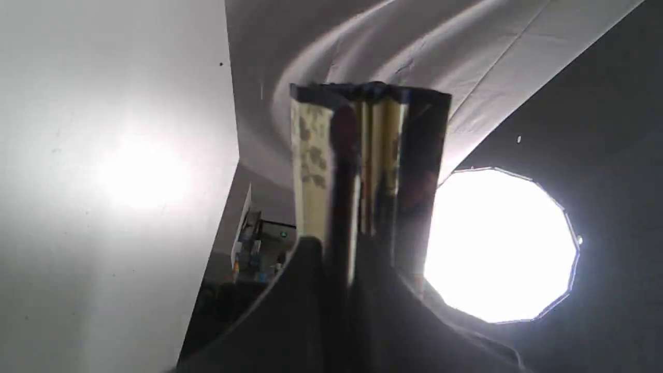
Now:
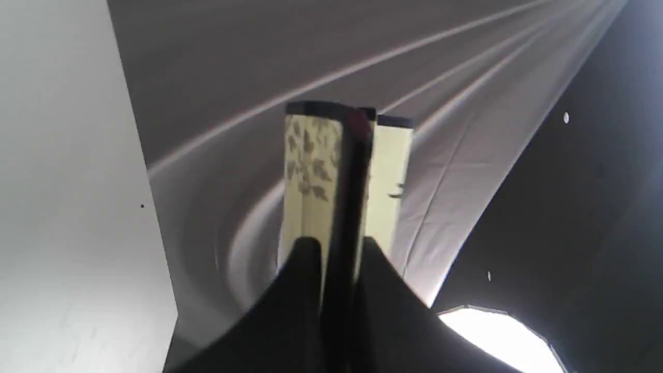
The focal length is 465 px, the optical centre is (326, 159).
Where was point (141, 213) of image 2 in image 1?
[218, 71]
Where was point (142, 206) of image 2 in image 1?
[220, 64]
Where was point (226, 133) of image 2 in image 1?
out of view
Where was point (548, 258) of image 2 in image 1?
[588, 136]
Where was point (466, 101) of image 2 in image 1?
out of view
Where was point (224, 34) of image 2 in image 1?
out of view
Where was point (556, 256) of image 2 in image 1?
[597, 136]
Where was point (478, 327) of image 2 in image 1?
[499, 190]
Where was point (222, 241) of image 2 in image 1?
[270, 77]
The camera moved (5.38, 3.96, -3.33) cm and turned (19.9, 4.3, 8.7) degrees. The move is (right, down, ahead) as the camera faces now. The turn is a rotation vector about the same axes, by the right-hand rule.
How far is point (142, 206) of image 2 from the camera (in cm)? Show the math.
Same point in image 1: (220, 64)
Lens distortion: small
Without the rotation = (220, 64) rotated by (-19.9, -4.3, -8.7) degrees = (182, 247)
Parallax in y = 247 − 206 = 41 px
Pixels from centre = 247 − 159 = 88 px
Depth = (focal length × move down − pixels from centre × move ahead) ÷ parallax = (465 × 3.96 − 88 × (-3.33)) ÷ 41 = (1841.4 − (-293.04)) ÷ 41 = 2134.44 ÷ 41 = 52.1 cm
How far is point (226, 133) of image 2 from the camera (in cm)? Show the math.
Same point in image 1: out of view, so can't triangulate
Depth by eye ≈ 138.1 cm
